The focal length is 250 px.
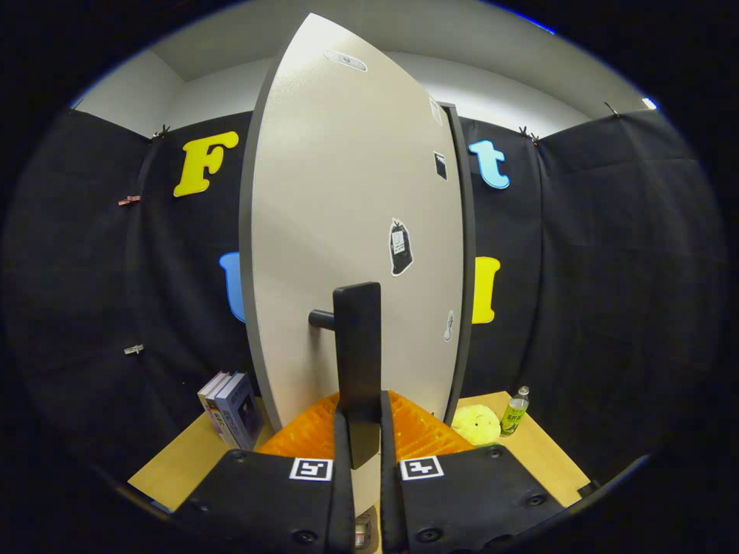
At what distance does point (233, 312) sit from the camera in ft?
2.495

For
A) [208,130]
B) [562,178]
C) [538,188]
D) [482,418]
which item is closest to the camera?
[482,418]

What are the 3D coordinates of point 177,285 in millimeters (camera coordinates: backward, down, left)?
(-713, 28, 685)

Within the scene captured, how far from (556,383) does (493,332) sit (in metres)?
0.456

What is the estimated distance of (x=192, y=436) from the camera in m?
0.465

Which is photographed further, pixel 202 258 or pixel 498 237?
pixel 498 237

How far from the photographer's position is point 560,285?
0.887 meters

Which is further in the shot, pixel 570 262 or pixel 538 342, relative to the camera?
pixel 538 342

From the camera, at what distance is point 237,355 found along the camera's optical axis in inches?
30.18

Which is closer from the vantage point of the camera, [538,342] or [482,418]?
[482,418]

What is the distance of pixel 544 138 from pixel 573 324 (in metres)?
1.048

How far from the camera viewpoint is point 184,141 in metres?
0.660

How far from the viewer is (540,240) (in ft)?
3.208

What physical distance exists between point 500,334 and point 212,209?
50.98 inches

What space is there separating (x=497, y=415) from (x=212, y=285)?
1068 millimetres

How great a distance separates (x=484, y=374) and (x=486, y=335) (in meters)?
0.237

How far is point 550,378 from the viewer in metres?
0.869

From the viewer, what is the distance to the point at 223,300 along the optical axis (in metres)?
0.754

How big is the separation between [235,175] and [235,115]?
0.342 metres

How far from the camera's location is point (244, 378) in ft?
1.862

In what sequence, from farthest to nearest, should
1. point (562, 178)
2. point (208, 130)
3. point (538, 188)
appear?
point (538, 188), point (562, 178), point (208, 130)

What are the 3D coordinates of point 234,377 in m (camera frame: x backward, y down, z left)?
(-0.550, 0.301, 0.359)

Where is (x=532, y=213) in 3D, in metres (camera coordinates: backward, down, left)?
(-0.959, -0.345, -0.750)
